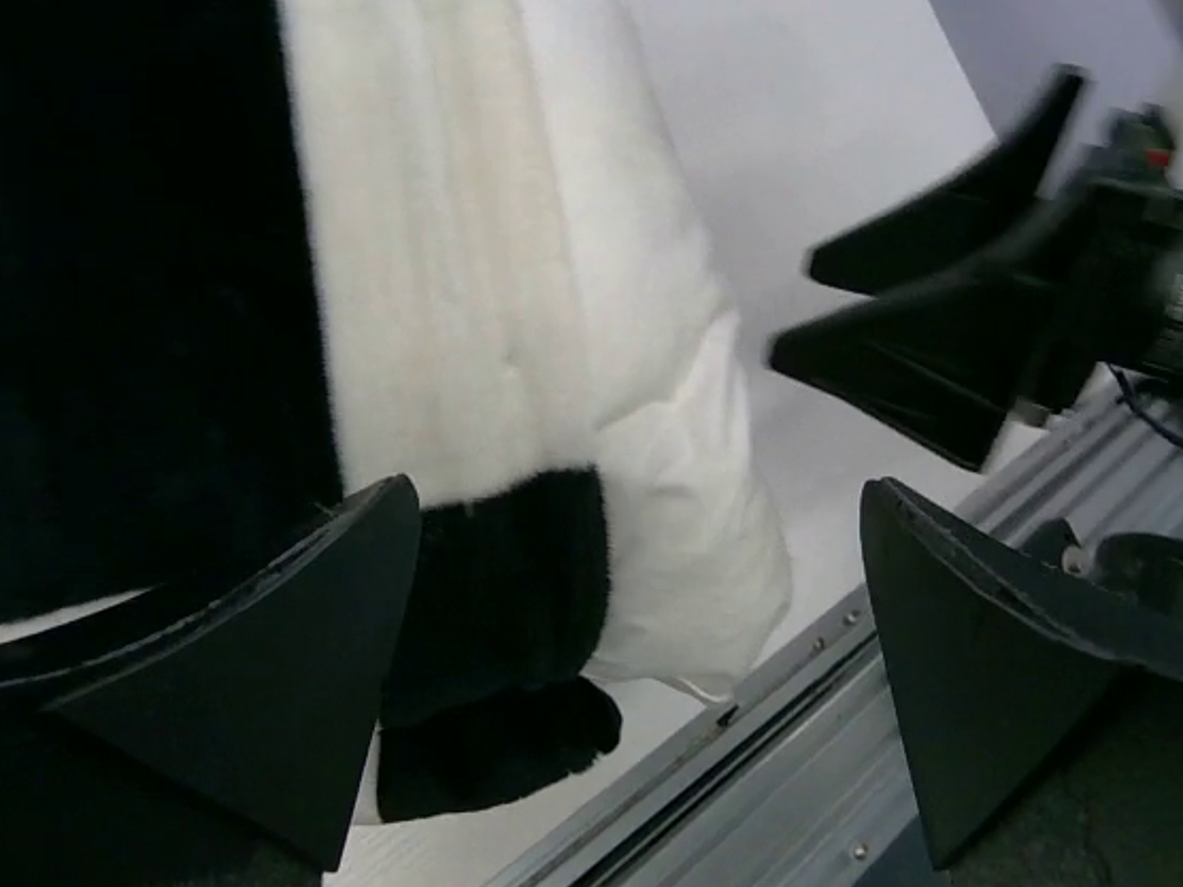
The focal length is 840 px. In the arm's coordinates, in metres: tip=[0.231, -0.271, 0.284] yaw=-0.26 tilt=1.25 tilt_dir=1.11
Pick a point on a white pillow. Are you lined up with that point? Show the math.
White pillow: at (701, 556)
Spot straight below the gripper: (523, 536)
Offset right in the picture ~ 0.052 m
Offset up in the picture ~ -0.001 m
Picture right, in the arm's axes = (cos(yaw), sin(yaw)) = (cos(-0.26), sin(-0.26)) = (0.966, -0.257)
Picture up, in the arm's axes = (-sin(yaw), cos(yaw)) = (0.257, 0.966)
Move = offset right * picture right + offset up * picture up = 0.052 * (0.966, -0.257) + (-0.001) * (0.257, 0.966) = (0.050, -0.014) m
New position = tip + move = (0.231, -0.271) + (0.050, -0.014) = (0.281, -0.285) m
Length of the move = sqrt(0.050**2 + (-0.014)**2) = 0.052 m
Lined up (within 0.02 m)? 0.052 >= 0.02, so no
